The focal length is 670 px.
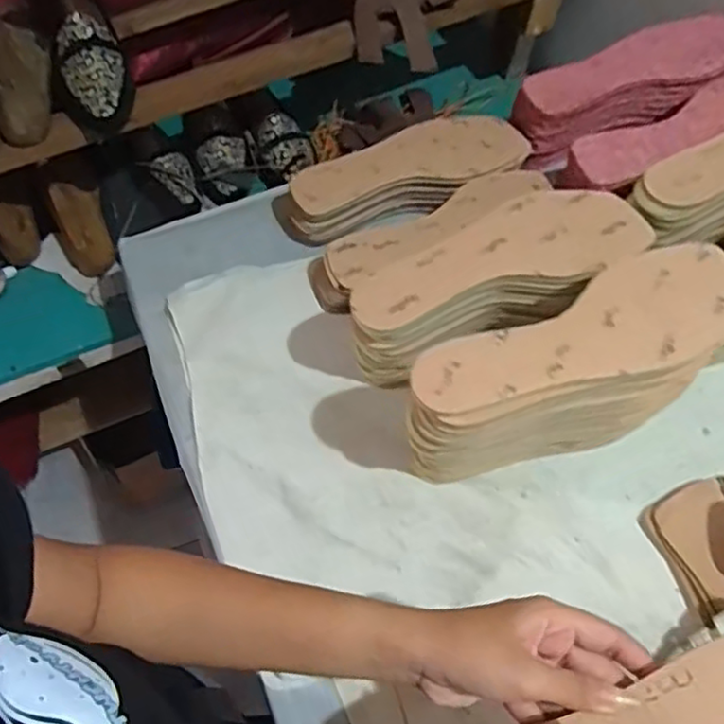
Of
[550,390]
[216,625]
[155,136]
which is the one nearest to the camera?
[216,625]

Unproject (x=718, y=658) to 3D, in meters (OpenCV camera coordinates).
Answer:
(0.170, 0.144, 0.330)

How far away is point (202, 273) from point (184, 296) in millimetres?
39

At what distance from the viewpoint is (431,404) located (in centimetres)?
44.8

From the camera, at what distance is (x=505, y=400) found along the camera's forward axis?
0.450 metres

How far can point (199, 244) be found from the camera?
0.716m

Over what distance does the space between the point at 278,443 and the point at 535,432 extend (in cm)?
22.3

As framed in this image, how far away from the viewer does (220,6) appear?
2.981 feet

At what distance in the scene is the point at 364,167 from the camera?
2.343 feet

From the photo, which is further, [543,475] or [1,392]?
[1,392]

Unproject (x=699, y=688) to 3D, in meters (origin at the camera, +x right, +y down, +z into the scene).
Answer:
(0.161, 0.158, 0.327)

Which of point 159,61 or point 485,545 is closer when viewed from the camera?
point 485,545

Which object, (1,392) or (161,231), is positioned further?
(1,392)

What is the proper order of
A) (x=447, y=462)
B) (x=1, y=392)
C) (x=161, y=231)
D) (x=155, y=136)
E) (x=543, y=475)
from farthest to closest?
(x=155, y=136), (x=1, y=392), (x=161, y=231), (x=543, y=475), (x=447, y=462)

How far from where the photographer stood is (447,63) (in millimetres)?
1141

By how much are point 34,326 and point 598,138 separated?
2.248 ft

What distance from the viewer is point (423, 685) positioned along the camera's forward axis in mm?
342

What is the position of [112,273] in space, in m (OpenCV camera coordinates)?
(-0.340, -0.117, 0.888)

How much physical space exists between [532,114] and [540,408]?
400mm

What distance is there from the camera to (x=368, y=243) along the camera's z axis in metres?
0.660

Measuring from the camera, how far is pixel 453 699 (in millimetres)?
344

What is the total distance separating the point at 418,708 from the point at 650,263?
1.184 feet

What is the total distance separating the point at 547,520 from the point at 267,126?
66.1 cm
